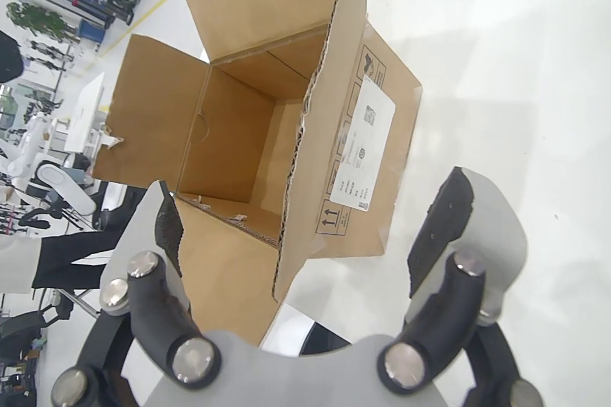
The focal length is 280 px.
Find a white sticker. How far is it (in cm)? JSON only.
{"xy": [374, 110], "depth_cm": 28.2}
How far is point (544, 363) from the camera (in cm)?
23.5
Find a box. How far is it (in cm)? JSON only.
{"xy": [249, 136], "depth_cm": 53.7}
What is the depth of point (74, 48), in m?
5.467
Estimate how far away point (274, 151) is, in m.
0.549
